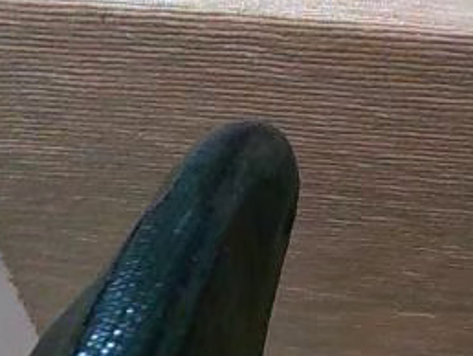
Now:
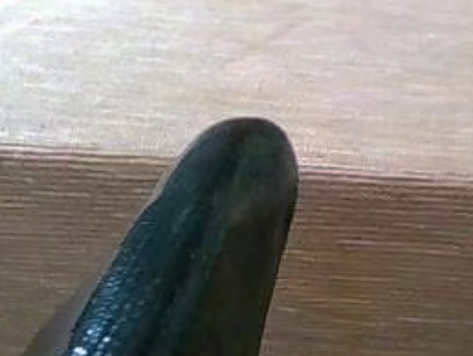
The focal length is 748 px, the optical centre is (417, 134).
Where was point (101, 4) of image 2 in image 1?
out of view
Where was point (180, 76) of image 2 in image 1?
out of view
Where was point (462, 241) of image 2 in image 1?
out of view
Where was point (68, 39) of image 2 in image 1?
out of view
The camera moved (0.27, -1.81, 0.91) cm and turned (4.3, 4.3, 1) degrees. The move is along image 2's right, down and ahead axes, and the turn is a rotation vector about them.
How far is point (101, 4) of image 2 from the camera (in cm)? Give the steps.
In image 1: out of view, so can't triangulate
Depth ≈ 25.4 cm
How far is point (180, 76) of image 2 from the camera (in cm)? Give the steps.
In image 1: out of view, so can't triangulate
Depth ≈ 19.6 cm
